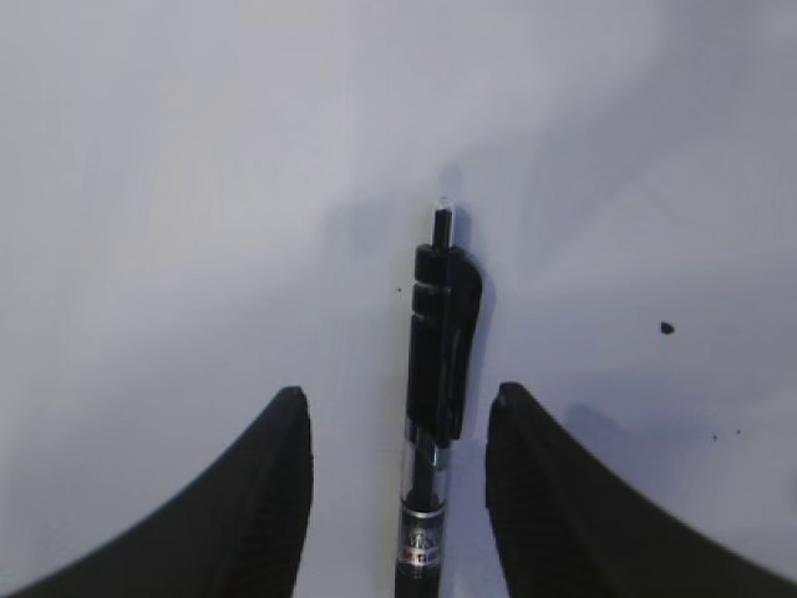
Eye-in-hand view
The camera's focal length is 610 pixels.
end effector tip to the black pen at column 437, row 374 distance	2.6 cm.
